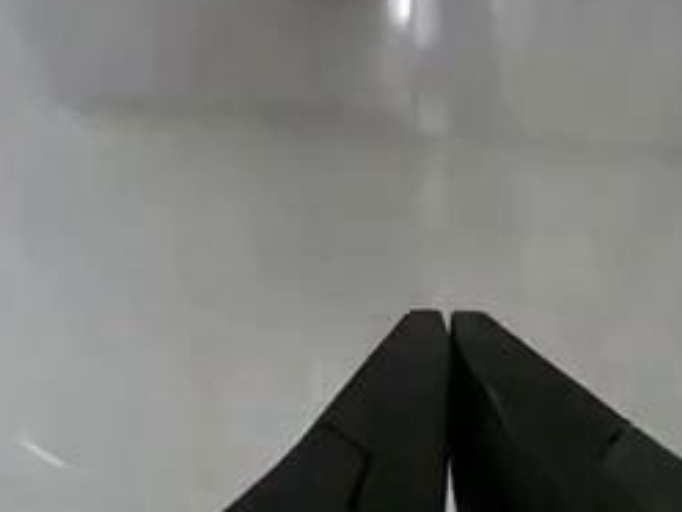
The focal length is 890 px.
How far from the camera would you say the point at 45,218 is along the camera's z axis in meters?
0.235

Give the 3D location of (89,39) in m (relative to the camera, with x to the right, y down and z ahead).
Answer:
(-0.074, -0.064, 0.261)

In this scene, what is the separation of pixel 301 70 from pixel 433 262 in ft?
0.232

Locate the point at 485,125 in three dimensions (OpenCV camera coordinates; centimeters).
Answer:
(4.0, -3.6, 24.1)

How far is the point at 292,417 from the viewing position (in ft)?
0.683

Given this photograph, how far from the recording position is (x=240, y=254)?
228 mm

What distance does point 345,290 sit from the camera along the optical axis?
221 millimetres

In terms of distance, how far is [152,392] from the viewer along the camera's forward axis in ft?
0.698

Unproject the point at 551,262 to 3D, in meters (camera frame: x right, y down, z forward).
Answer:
(0.053, 0.001, 0.222)

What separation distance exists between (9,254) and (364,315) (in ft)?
0.304

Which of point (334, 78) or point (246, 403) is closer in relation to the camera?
point (246, 403)

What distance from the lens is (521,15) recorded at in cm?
25.7

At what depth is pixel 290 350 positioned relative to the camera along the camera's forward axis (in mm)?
215

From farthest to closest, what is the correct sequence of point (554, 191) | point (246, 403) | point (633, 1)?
point (633, 1) > point (554, 191) > point (246, 403)

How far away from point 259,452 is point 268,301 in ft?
0.121

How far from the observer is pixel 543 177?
23.3cm

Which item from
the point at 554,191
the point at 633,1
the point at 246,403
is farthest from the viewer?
the point at 633,1

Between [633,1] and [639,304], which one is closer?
[639,304]

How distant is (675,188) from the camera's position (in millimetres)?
229

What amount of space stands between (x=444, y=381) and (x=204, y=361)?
0.138 metres

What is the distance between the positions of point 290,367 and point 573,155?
94 mm

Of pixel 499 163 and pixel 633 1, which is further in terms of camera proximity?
pixel 633 1

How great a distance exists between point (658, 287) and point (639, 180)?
1.22 inches
